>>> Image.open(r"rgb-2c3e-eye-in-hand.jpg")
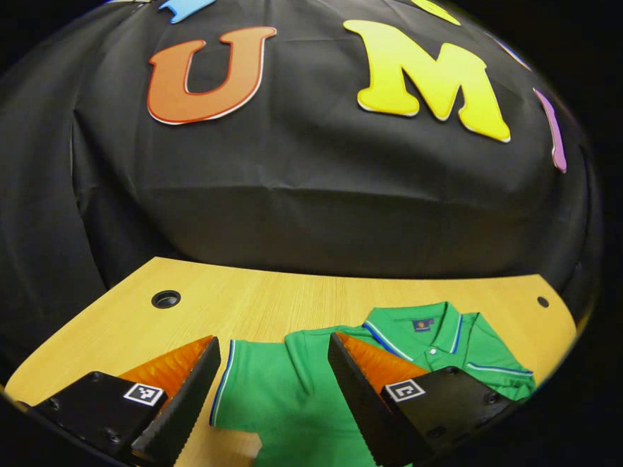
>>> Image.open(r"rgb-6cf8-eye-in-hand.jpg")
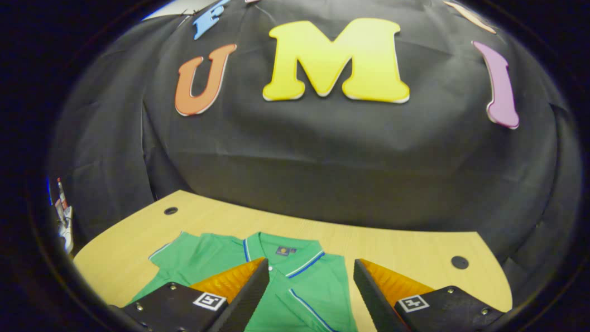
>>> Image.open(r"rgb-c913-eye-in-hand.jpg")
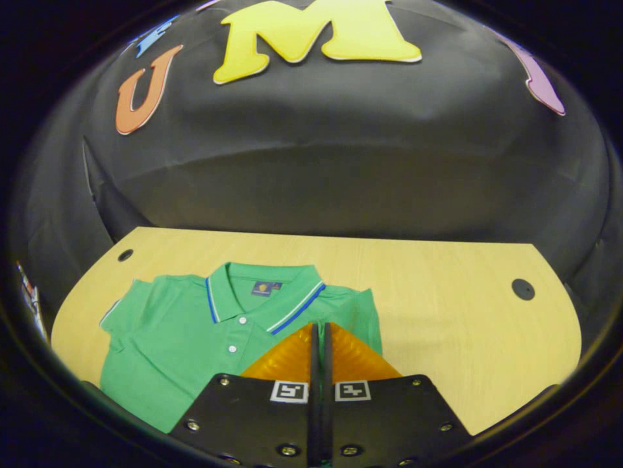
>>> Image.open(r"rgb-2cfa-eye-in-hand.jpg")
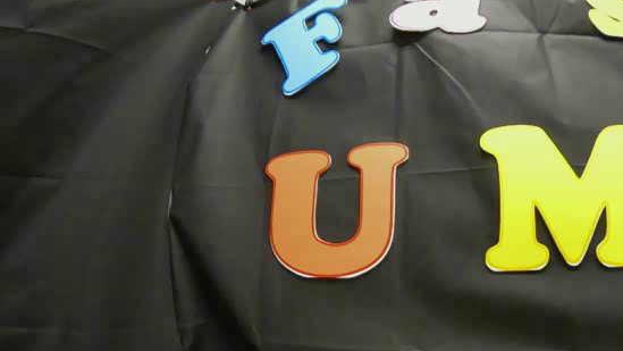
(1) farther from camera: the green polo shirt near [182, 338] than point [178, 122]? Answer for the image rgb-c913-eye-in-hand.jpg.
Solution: No.
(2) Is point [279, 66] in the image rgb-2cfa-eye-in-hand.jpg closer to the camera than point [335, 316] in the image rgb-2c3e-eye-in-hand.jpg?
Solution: No.
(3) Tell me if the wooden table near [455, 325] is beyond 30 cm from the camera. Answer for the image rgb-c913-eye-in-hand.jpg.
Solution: No.
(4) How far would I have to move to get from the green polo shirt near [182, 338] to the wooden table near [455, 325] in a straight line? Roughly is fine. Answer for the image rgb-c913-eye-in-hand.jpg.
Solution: 35 cm.
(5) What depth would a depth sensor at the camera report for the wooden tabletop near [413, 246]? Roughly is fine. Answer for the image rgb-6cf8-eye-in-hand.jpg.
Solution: 32 cm.
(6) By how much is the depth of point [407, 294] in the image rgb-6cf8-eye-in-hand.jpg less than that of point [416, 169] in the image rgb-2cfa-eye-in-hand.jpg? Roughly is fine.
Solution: 61 cm.
